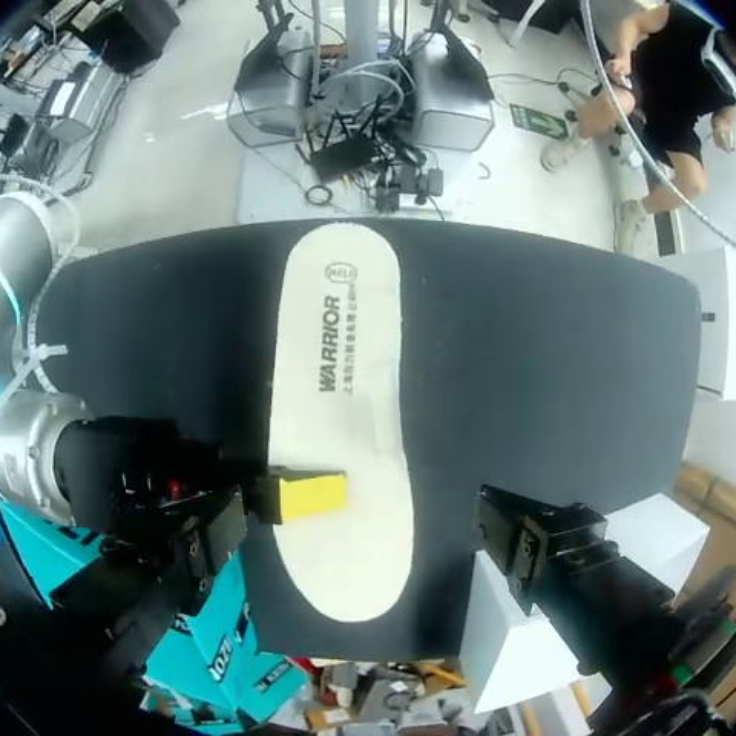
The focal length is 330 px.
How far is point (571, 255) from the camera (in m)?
0.304
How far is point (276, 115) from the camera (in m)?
0.681
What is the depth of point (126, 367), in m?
0.341
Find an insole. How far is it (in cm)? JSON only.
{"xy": [338, 351], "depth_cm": 17.6}
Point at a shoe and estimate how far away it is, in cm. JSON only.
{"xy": [558, 152], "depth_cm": 87.4}
